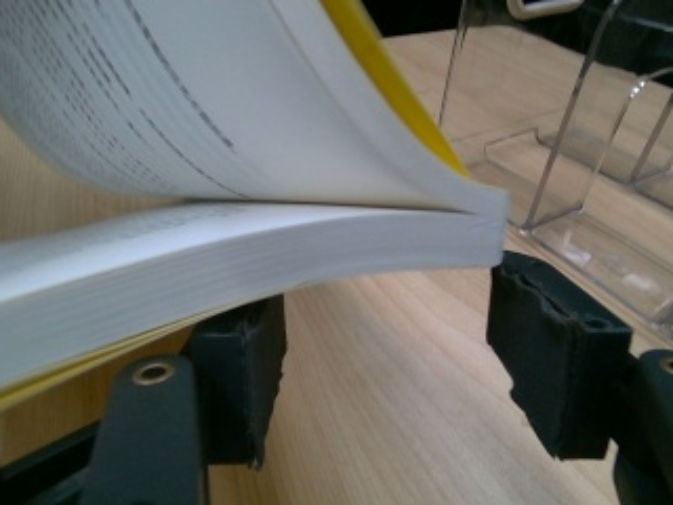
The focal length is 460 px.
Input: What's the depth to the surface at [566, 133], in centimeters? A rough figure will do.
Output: Close to 21 cm.
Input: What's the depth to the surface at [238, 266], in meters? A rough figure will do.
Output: It's roughly 0.08 m from the lens.
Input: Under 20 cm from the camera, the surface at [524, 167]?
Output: no
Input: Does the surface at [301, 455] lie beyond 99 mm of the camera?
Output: yes
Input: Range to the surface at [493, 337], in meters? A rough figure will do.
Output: The surface at [493, 337] sits about 0.10 m away.
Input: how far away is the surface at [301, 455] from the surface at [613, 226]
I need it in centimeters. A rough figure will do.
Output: Straight line: 22 cm.
